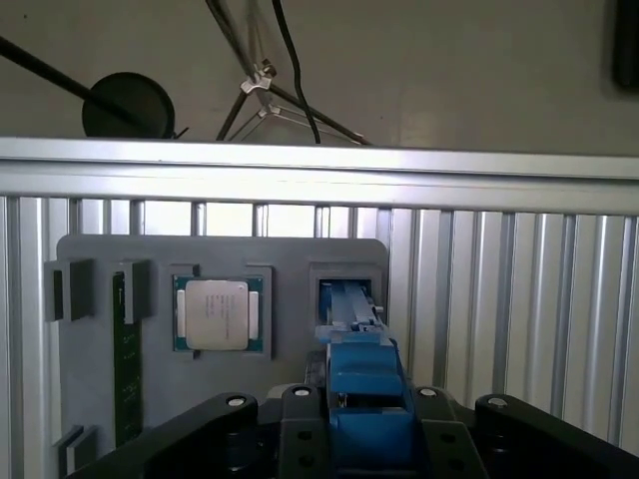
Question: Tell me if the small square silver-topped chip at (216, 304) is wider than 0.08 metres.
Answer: no

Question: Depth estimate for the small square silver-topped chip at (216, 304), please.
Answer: 23.4 centimetres

